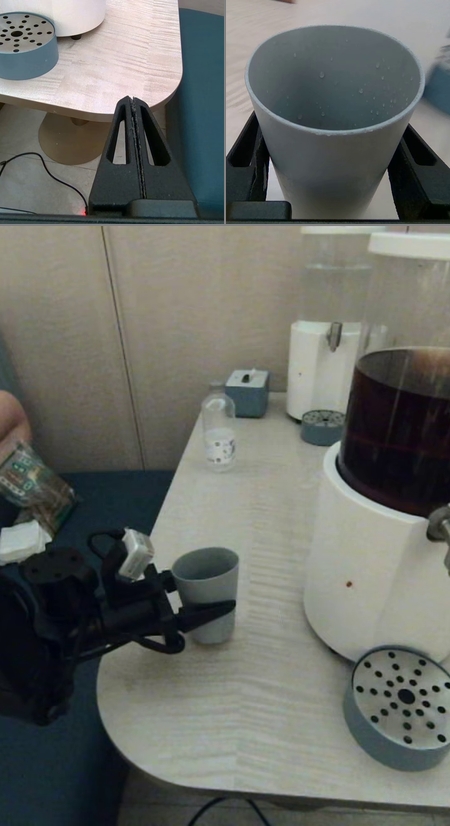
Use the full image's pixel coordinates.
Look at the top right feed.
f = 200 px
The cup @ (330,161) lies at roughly 0.076 m from the camera.
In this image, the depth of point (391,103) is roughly 0.116 m.
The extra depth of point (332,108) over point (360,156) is 0.071 m.
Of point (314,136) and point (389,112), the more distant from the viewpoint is point (389,112).
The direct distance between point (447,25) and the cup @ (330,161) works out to 0.247 m.
